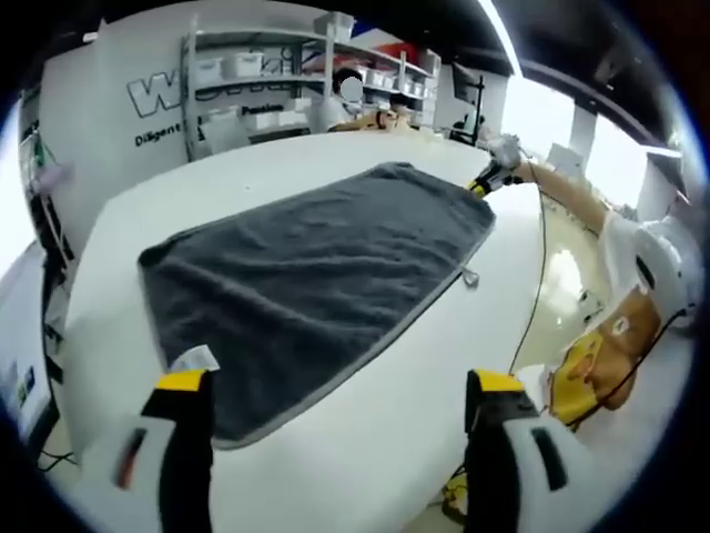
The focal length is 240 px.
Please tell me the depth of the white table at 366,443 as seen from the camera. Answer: about 14.0 cm
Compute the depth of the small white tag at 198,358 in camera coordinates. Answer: about 16.9 cm
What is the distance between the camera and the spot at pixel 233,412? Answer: about 14.2 cm
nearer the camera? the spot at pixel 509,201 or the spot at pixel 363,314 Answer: the spot at pixel 363,314
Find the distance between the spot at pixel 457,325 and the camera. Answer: about 23.0 cm
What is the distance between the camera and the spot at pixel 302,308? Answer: about 22.8 cm
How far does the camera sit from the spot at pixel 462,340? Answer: about 21.5 cm
